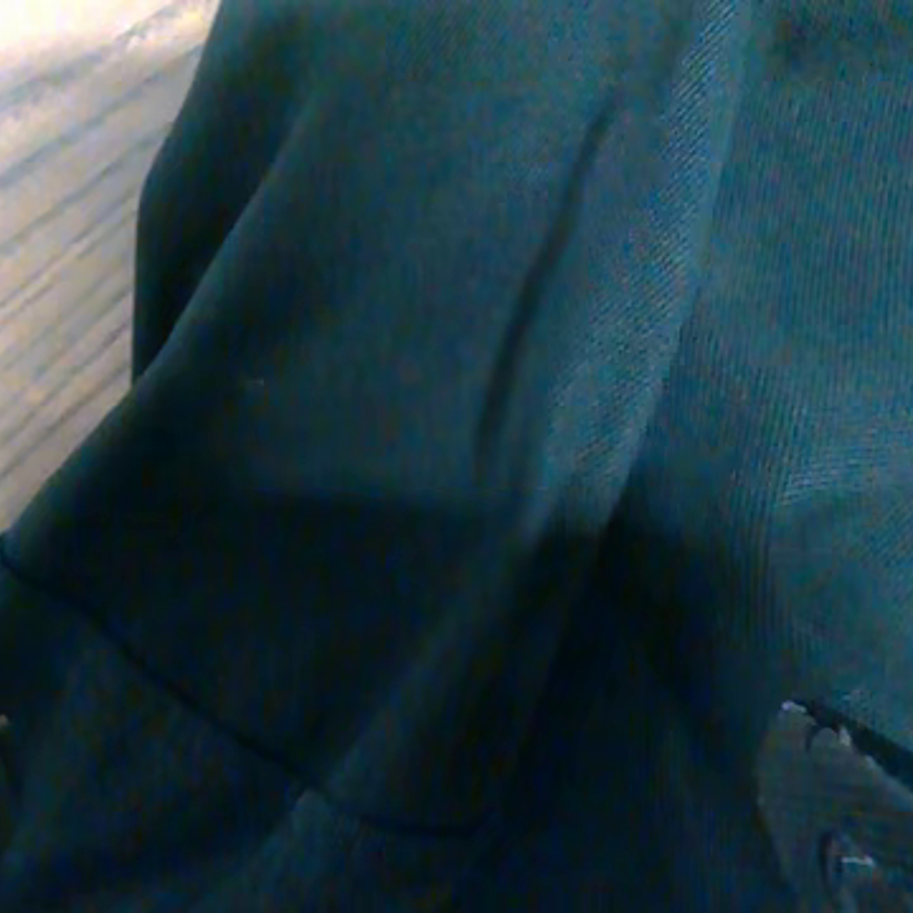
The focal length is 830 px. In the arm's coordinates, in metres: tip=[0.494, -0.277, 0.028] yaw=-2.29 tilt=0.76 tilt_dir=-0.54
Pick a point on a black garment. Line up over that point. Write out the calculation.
Black garment: pixel (653, 422)
Where the gripper would land: (418, 737)
Gap right in the picture ≈ 0.038 m
Gap up in the picture ≈ 0.048 m
Picture right, in the arm's axes = (cos(yaw), sin(yaw)) = (cos(-2.29), sin(-2.29)) = (-0.659, -0.752)
Picture up, in the arm's axes = (-sin(yaw), cos(yaw)) = (0.752, -0.659)
Move = gap right × picture right + gap up × picture up = 0.038 × (-0.659, -0.752) + 0.048 × (0.752, -0.659) = (0.011, -0.060) m
New position = tip + move = (0.494, -0.277) + (0.011, -0.060) = (0.505, -0.337) m
Length of the move = √(0.011² + (-0.060)²) = 0.061 m
Lined up to begin with (within 0.02 m)? 0.061 ≥ 0.02, so no
